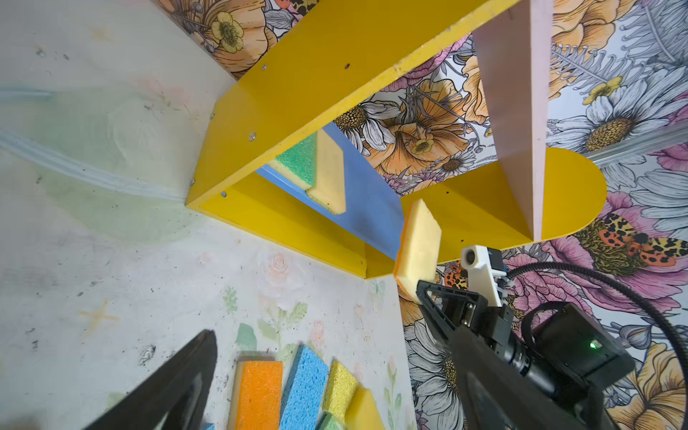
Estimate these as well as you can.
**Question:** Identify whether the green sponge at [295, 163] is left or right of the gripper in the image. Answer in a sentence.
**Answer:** In this image, the green sponge at [295, 163] sits on the gripper's left.

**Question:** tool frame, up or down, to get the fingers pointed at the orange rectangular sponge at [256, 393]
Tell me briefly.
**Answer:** Move the gripper down.

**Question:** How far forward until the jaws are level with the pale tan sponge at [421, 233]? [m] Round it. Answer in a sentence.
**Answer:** For the fingertips to be even with the pale tan sponge at [421, 233], the arm must advance 0.22 m.

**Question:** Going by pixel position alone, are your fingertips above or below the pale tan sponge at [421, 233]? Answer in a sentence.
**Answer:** The fingertips appear below the pale tan sponge at [421, 233] in the camera image.

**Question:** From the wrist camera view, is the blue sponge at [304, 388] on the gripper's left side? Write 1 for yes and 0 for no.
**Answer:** 1

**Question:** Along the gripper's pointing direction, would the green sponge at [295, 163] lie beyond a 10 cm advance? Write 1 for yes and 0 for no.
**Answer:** 1

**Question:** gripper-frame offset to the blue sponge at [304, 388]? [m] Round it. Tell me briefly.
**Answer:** It's 0.05 m left, 0.33 m down and 0.16 m forward.

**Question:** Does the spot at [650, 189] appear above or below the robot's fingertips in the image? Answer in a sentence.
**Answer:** The spot at [650, 189] appears above the robot's fingertips in the image.

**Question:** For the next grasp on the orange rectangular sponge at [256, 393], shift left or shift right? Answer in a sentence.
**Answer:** From the hand's current position, the orange rectangular sponge at [256, 393] is to the left.

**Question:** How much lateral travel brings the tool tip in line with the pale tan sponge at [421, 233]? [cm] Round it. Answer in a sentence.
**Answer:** Lining my fingers up with the pale tan sponge at [421, 233] takes a sideways move of 12 cm right.

